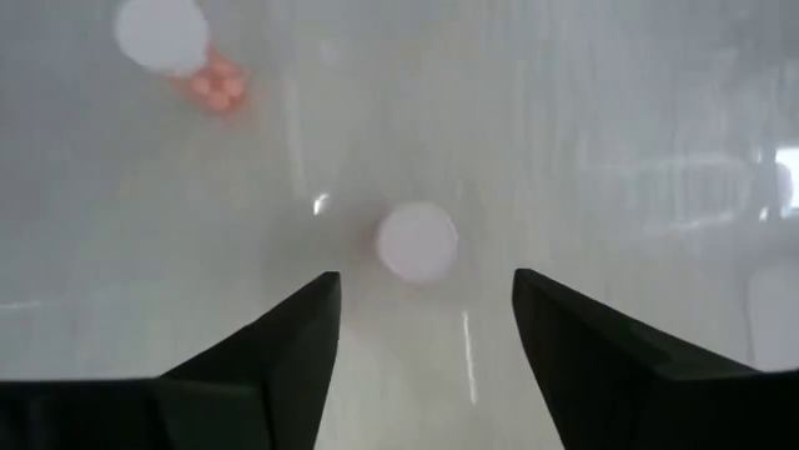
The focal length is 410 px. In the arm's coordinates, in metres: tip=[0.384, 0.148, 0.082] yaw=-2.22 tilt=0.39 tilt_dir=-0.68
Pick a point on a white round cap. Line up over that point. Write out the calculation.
White round cap: at (412, 219)
Where the gripper would land: (428, 282)
Gap right in the image ≈ -0.005 m
Gap up in the image ≈ 0.020 m
Image right, in the arm's axes = (cos(yaw), sin(yaw)) = (cos(-2.22), sin(-2.22)) = (-0.605, -0.797)
Image up, in the arm's axes = (-sin(yaw), cos(yaw)) = (0.797, -0.605)
Move = gap right × image right + gap up × image up = -0.005 × (-0.605, -0.797) + 0.020 × (0.797, -0.605) = (0.019, -0.008) m
New position = tip + move = (0.384, 0.148) + (0.019, -0.008) = (0.403, 0.140) m
Distance to move = √(0.019² + (-0.008)²) = 0.021 m
Lined up to begin with (within 0.02 m)? 0.021 ≥ 0.02, so no
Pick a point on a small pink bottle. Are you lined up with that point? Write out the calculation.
Small pink bottle: at (162, 25)
Where the gripper would land: (428, 282)
Gap right in the image ≈ -0.084 m
Gap up in the image ≈ 0.082 m
Image right, in the arm's axes = (cos(yaw), sin(yaw)) = (cos(-2.22), sin(-2.22)) = (-0.605, -0.797)
Image up, in the arm's axes = (-sin(yaw), cos(yaw)) = (0.797, -0.605)
Move = gap right × image right + gap up × image up = -0.084 × (-0.605, -0.797) + 0.082 × (0.797, -0.605) = (0.116, 0.017) m
New position = tip + move = (0.384, 0.148) + (0.116, 0.017) = (0.500, 0.165) m
Distance to move = √(0.116² + 0.017²) = 0.117 m
Lined up (within 0.02 m)? 0.117 ≥ 0.02, so no
